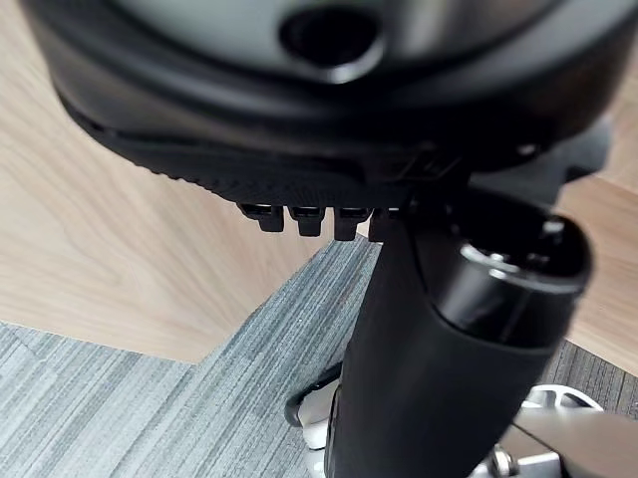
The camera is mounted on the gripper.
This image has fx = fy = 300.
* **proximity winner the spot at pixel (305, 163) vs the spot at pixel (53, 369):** The spot at pixel (305, 163).
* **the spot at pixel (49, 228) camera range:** 0.198 m.
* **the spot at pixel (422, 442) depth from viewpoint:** 0.057 m.
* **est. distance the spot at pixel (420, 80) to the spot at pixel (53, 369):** 0.848 m.
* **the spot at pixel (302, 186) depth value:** 0.069 m.
